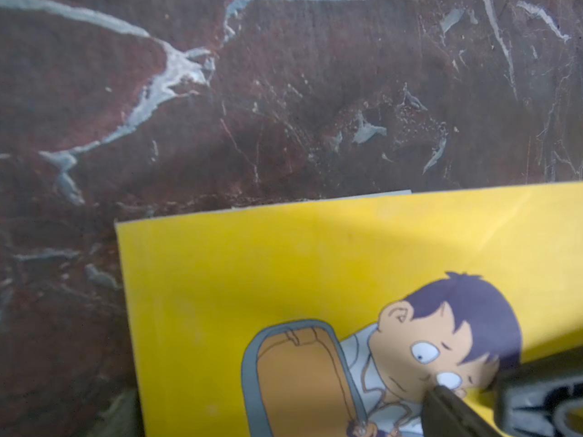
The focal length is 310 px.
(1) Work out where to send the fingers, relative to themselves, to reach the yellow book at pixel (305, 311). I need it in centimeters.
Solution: Right 0.7 cm, up 2.8 cm and forward 0.6 cm.
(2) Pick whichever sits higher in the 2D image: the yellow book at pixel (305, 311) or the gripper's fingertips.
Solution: The yellow book at pixel (305, 311).
